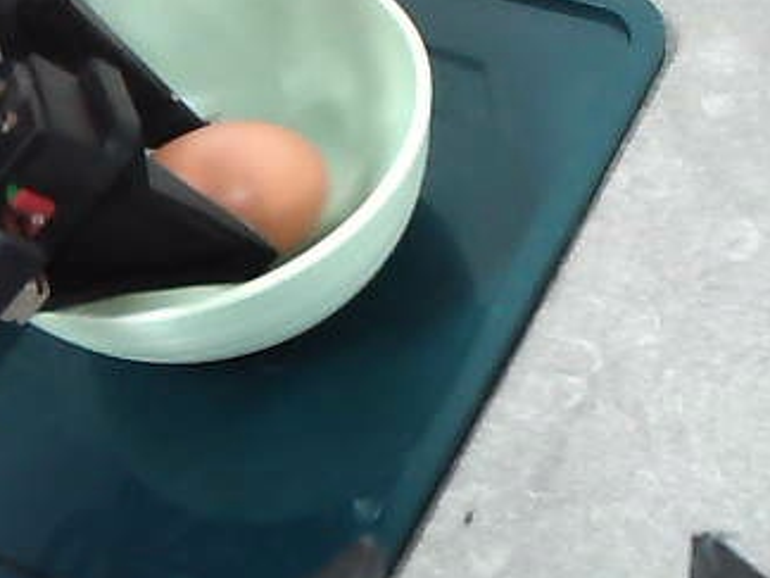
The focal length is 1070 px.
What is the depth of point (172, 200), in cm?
24.8
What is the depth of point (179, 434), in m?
0.30
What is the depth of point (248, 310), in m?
0.25
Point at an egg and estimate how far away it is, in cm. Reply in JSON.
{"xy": [260, 170], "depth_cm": 28.8}
